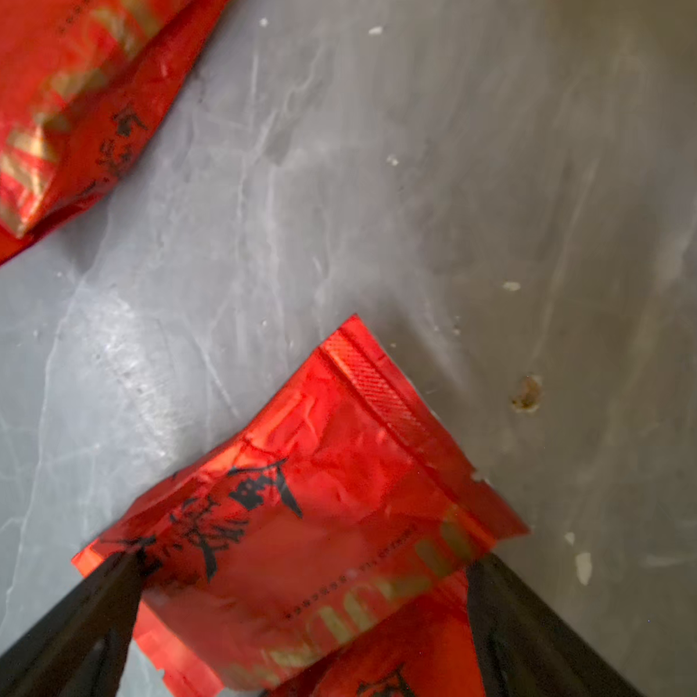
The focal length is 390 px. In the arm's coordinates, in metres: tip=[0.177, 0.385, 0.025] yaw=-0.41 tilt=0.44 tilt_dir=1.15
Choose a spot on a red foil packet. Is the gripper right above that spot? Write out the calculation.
Red foil packet: at (333, 512)
Spot straight below the gripper: (298, 573)
Error right in the image ≈ 0.008 m
Error up in the image ≈ 0.017 m
Image right, in the arm's axes = (cos(yaw), sin(yaw)) = (cos(-0.41), sin(-0.41)) = (0.917, -0.399)
Image up, in the arm's axes = (-sin(yaw), cos(yaw)) = (0.399, 0.917)
Move = error right × image right + error up × image up = 0.008 × (0.917, -0.399) + 0.017 × (0.399, 0.917) = (0.014, 0.012) m
New position = tip + move = (0.177, 0.385) + (0.014, 0.012) = (0.191, 0.397) m
Length of the move = √(0.014² + 0.012²) = 0.018 m
Lined up (within 0.02 m)? 0.018 < 0.02, so yes
